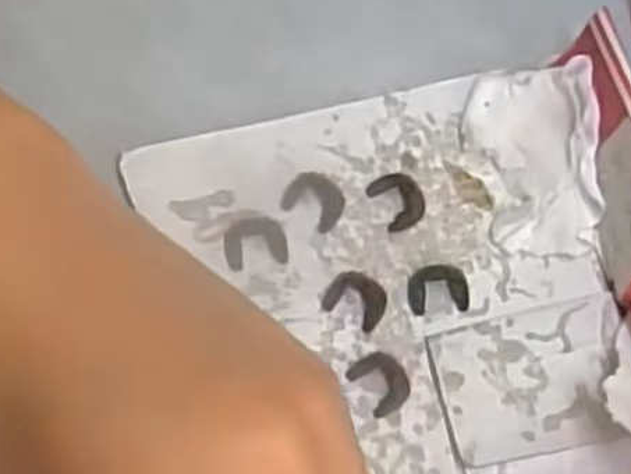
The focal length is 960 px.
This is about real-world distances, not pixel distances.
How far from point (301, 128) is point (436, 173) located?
39 mm

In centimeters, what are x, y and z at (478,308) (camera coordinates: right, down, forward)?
(4.3, 1.9, 25.2)

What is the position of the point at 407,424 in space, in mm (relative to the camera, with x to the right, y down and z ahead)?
(24, 48, 243)

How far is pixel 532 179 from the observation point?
260 mm

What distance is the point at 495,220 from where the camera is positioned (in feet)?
0.849

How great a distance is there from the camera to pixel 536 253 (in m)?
0.255

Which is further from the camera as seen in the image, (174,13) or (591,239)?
(174,13)

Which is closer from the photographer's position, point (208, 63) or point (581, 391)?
point (581, 391)

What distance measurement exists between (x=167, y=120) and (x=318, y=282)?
0.201 feet

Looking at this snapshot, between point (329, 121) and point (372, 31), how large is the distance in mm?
32

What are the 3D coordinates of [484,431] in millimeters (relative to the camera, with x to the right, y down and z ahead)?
(43, 49, 238)

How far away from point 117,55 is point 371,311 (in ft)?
0.334

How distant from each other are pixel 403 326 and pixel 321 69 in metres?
0.078

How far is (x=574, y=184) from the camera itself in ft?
0.836

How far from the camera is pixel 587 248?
10.00 inches

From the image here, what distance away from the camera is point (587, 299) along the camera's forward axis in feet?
0.820

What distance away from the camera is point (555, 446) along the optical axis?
0.236 metres

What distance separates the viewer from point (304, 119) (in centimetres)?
26.8

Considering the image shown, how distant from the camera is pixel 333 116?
26.8cm

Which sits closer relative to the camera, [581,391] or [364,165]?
[581,391]

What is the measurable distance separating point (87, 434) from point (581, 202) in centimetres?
15.0
